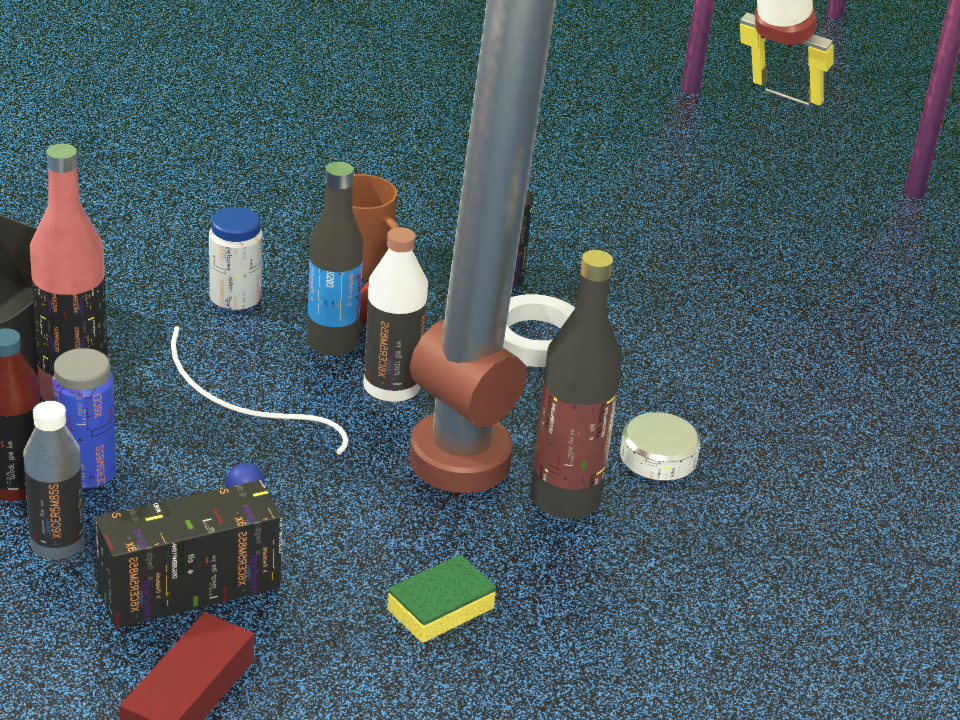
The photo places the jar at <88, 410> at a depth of 1.99m.
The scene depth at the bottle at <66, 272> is 2.06m.
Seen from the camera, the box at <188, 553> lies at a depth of 1.88m.
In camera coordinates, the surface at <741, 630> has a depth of 1.96m.
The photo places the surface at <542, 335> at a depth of 2.35m.
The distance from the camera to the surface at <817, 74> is 2.19m.
